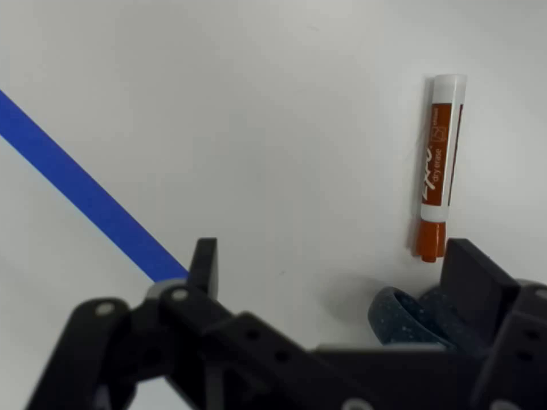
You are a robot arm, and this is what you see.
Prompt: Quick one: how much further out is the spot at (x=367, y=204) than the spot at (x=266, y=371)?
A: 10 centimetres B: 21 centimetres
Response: B

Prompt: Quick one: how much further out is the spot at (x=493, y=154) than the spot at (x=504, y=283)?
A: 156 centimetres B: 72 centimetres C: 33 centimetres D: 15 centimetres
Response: D

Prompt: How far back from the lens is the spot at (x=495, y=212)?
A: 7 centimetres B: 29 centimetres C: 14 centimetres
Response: B

